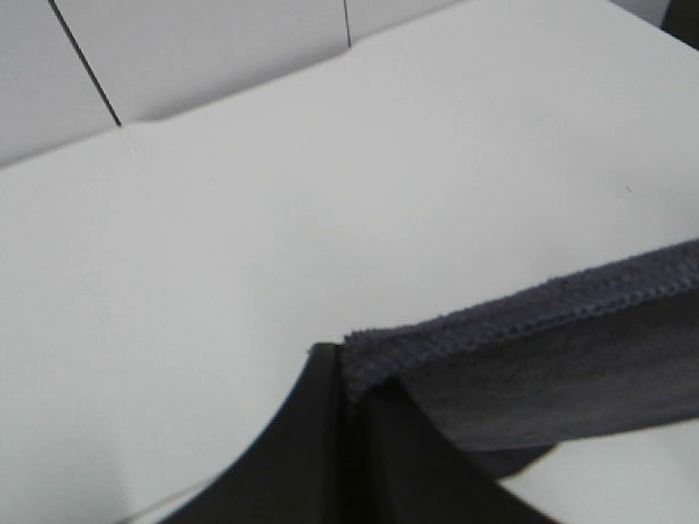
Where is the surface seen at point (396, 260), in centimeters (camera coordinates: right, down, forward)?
(5.5, -0.1, 65.6)

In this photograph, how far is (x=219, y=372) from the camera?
23.60 inches

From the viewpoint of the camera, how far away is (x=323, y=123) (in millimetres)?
828

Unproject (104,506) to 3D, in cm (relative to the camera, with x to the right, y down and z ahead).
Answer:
(-22.9, 22.7, 53.2)

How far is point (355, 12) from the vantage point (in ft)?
2.910

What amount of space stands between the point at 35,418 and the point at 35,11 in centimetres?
50.6

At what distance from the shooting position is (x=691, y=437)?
0.502m

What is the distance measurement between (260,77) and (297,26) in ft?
0.330

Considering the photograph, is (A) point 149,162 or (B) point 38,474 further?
(A) point 149,162

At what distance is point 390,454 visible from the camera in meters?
0.077

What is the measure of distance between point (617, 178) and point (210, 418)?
54.9 cm

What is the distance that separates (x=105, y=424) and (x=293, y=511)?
58.9 cm

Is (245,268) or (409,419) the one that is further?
(245,268)

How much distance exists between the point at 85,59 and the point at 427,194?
0.521m

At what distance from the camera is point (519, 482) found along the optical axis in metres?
0.498

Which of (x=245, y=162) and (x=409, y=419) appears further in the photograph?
(x=245, y=162)

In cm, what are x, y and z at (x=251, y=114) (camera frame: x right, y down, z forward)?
(-15.3, -23.2, 86.5)

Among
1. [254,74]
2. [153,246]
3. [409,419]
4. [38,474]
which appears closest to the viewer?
[409,419]

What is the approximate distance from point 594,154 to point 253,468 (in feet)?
2.424

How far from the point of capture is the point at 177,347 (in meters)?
0.624

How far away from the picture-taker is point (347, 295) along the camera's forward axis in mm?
634

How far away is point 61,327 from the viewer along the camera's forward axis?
2.172 ft

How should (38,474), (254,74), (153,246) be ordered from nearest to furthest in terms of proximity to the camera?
(38,474)
(153,246)
(254,74)
